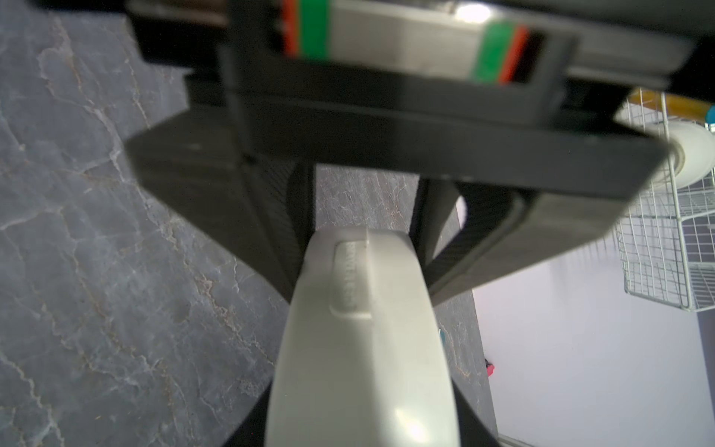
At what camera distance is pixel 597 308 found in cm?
47.1

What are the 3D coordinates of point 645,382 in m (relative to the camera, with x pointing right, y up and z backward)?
(0.516, -0.279, -0.451)

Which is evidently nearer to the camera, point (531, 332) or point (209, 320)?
point (209, 320)

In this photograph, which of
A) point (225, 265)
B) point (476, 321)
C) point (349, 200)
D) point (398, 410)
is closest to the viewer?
point (398, 410)

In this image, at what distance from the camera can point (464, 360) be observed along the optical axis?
1.719 ft

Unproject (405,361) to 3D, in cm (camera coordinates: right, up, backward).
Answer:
(1.1, -3.3, -6.1)

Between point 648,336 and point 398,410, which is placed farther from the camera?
point 648,336

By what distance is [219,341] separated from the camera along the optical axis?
0.630 ft

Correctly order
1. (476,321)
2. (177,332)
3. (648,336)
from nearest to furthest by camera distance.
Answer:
(177,332) < (648,336) < (476,321)

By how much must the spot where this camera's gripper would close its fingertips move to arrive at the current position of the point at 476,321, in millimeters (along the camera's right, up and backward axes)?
(280, -183, -508)

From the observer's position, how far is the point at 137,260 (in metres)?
0.163

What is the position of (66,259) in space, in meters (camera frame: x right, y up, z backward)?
(-0.165, -0.022, -0.141)

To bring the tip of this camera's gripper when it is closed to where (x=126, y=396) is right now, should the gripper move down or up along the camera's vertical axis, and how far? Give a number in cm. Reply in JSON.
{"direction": "down", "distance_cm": 5.0}

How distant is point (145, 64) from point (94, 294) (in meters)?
0.147

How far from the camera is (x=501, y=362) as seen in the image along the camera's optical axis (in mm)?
591

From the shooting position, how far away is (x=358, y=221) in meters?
0.329

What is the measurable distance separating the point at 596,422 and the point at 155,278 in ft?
2.569

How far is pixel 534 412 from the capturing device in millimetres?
569

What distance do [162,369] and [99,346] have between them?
0.122ft

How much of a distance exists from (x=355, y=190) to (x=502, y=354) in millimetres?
541

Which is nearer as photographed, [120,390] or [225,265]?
[120,390]

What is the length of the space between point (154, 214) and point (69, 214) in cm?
3.9

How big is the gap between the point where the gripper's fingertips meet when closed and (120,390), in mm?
160

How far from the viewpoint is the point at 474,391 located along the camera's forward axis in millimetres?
546

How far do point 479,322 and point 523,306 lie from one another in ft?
0.356

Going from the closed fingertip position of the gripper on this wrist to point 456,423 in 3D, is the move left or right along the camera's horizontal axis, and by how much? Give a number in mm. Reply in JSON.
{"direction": "right", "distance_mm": 22}

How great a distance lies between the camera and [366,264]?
0.082 meters
